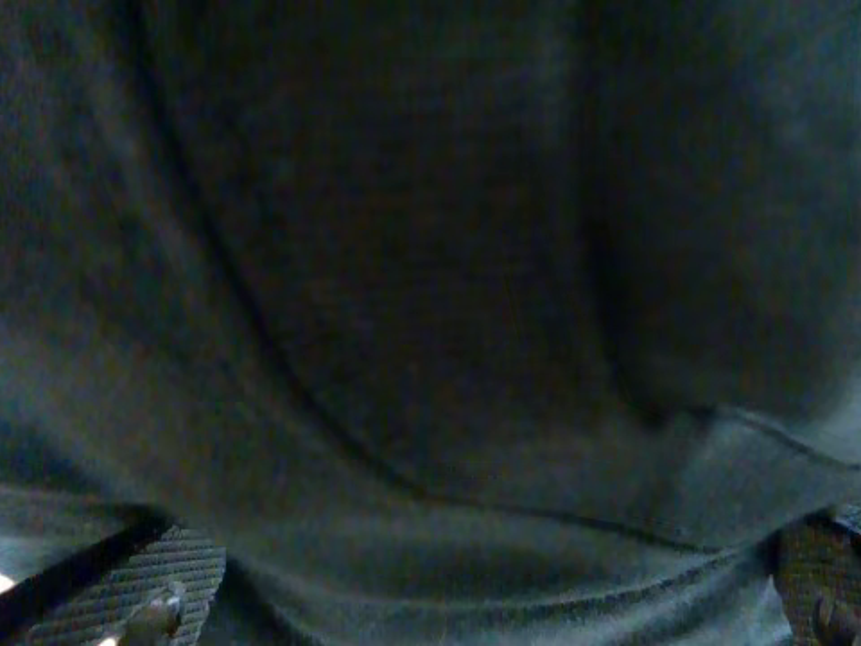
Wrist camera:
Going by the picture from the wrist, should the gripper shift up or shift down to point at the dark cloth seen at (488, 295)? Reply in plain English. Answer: Go up.
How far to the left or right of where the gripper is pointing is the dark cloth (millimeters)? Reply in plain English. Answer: 1 mm left, approximately.
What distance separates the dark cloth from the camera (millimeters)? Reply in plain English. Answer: The dark cloth sits about 73 mm away.
